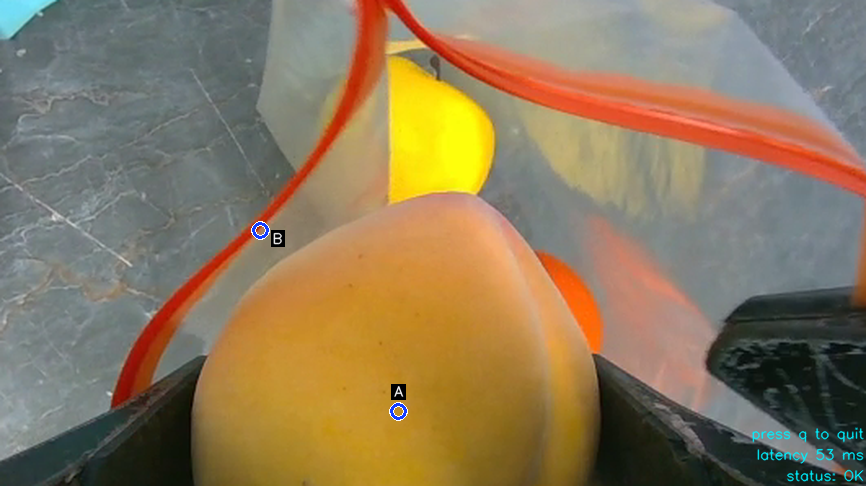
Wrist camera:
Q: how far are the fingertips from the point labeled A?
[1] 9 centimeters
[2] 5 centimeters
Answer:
2
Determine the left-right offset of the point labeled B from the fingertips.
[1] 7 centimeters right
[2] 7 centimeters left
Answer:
2
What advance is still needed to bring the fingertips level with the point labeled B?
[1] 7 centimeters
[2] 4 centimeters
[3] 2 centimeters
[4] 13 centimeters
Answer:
4
